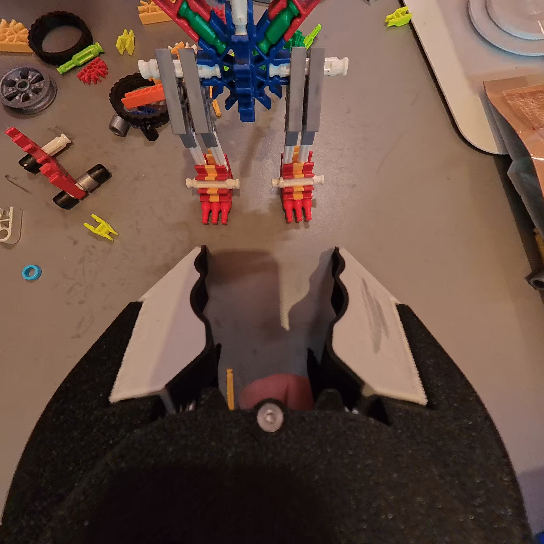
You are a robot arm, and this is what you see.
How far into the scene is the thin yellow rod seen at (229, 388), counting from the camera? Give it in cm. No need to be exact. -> The camera is 13 cm from the thin yellow rod seen at (229, 388).
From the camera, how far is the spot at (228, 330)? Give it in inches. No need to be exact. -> Its depth is about 6 in.
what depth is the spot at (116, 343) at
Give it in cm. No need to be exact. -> Depth: 7 cm.
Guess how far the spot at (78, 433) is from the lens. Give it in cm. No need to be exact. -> The spot at (78, 433) sits about 5 cm away.
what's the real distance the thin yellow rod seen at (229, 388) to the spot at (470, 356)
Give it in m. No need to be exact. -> I get 0.15 m.
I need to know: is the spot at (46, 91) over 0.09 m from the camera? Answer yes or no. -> yes
